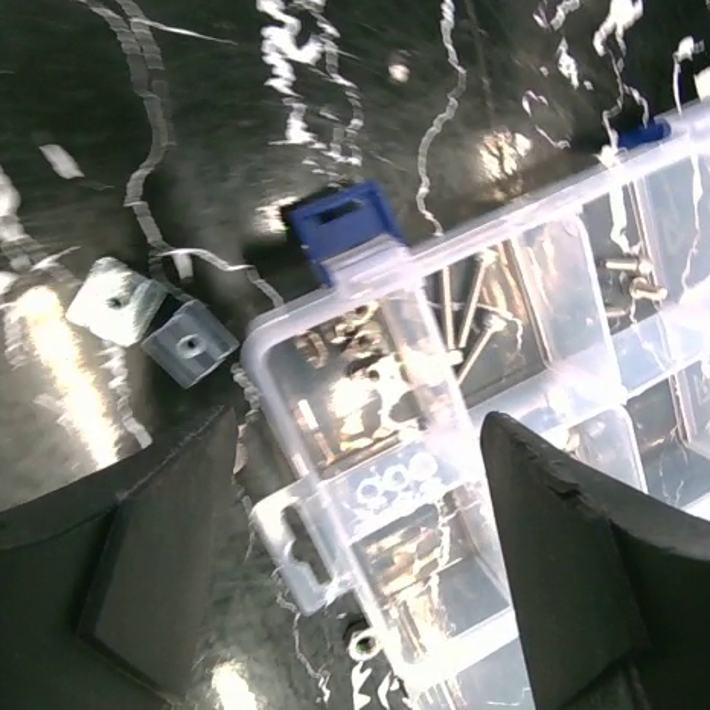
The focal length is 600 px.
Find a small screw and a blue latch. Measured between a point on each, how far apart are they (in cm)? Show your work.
Small screw: at (640, 290), depth ≈ 22.7 cm
Blue latch: at (335, 223), depth ≈ 16.8 cm
Gap in the image plane ≈ 11.5 cm
Depth gap = 22.7 − 16.8 = 5.9 cm
Distance = √(gap in the image plane² + depth gap²) = √(11.5² + 5.9²) = 12.9 cm
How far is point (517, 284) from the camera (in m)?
0.210
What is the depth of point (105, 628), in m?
0.076
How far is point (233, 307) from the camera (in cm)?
18.6
